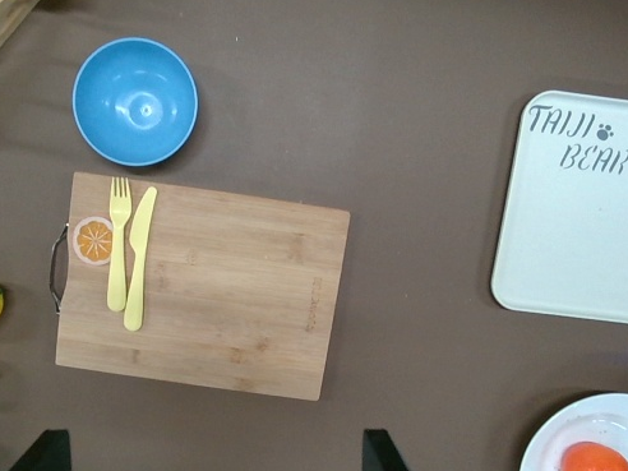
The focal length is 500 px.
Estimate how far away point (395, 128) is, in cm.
58.8
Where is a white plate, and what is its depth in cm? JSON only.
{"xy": [575, 246], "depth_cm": 60.3}
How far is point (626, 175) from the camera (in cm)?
59.2
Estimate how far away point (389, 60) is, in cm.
57.8
